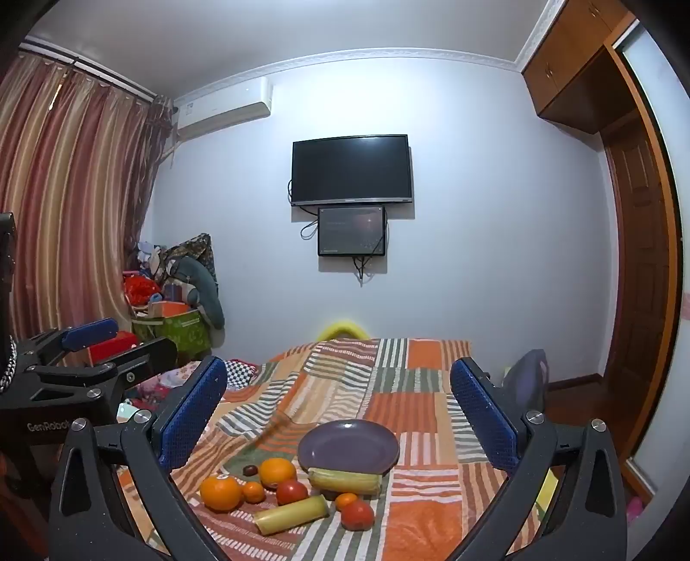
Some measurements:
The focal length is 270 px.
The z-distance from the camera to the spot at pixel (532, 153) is 1.29 metres.
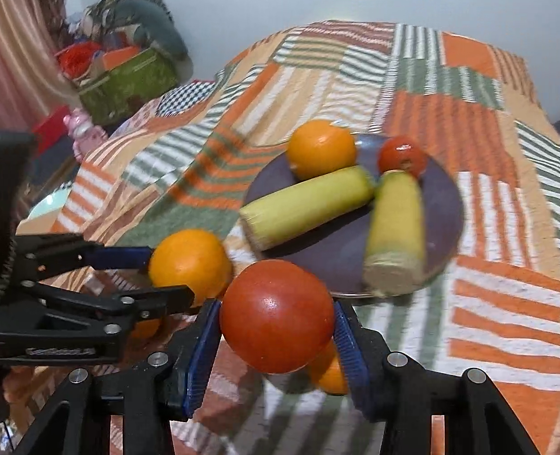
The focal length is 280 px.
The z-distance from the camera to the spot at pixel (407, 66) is 0.39 metres.
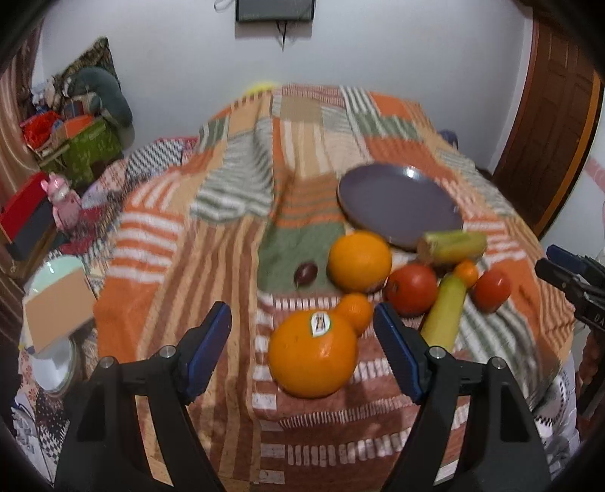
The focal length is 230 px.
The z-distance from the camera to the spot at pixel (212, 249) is 0.26 metres.
